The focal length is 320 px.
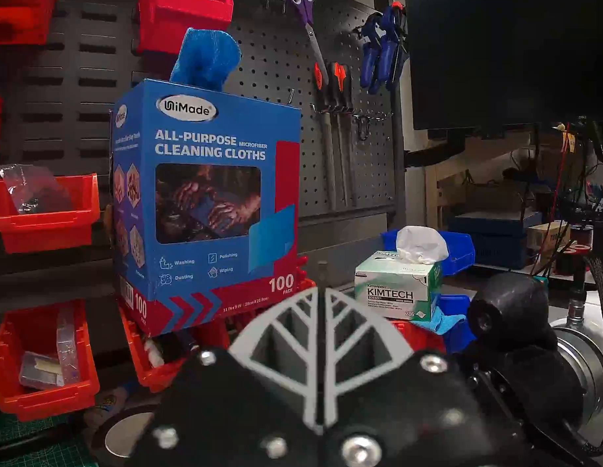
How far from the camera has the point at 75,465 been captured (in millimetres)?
311

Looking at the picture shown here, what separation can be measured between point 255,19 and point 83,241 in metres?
0.484

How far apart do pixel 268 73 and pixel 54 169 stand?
15.23 inches

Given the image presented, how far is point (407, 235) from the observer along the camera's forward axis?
51.6 centimetres

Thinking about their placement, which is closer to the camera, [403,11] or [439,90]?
[439,90]

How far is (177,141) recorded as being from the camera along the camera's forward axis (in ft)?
0.941

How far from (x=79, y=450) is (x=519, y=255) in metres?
1.021

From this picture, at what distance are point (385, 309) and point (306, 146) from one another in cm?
34.9

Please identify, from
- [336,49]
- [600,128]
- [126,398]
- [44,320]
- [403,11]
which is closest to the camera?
[44,320]

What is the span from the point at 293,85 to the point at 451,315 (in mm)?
502

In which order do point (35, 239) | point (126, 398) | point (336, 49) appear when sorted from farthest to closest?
point (336, 49) > point (126, 398) > point (35, 239)

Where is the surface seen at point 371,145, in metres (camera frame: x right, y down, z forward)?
(0.168, -0.209, 0.749)

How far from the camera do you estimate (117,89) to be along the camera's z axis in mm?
433

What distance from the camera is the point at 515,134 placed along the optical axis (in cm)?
77.5

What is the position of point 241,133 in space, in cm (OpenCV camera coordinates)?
(-6.3, -10.3, 32.7)

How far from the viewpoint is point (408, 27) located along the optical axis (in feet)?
1.766

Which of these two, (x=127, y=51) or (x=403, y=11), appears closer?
(x=127, y=51)

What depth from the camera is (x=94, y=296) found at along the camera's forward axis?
46.1cm

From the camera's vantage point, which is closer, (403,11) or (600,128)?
(403,11)

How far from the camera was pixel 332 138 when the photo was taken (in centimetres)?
66.2

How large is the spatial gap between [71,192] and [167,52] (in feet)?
0.840

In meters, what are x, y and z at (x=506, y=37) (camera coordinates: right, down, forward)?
(0.361, -0.344, 0.478)

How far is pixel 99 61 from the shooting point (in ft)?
1.352
